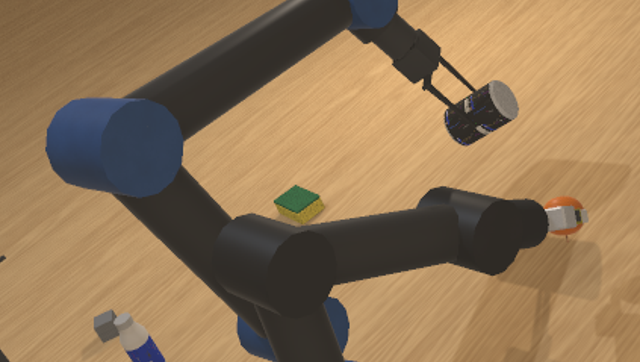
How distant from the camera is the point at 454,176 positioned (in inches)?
67.84

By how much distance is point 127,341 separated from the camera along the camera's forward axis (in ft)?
4.93

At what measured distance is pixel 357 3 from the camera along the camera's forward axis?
4.312ft

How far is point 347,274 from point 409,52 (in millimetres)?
573

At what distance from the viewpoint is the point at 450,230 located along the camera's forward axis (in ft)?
3.26

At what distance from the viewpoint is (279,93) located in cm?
242.3

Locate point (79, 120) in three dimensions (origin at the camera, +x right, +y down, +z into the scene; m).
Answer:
(-0.262, -0.066, 0.976)

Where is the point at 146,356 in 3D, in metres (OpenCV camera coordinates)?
(-0.296, 0.299, 1.519)

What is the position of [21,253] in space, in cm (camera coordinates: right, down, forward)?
(-72.8, 17.7, 219.0)

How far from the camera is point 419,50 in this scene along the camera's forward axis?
4.594 ft

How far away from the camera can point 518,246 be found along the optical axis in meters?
1.04

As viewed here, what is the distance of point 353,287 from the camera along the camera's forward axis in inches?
60.96

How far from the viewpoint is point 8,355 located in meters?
1.81
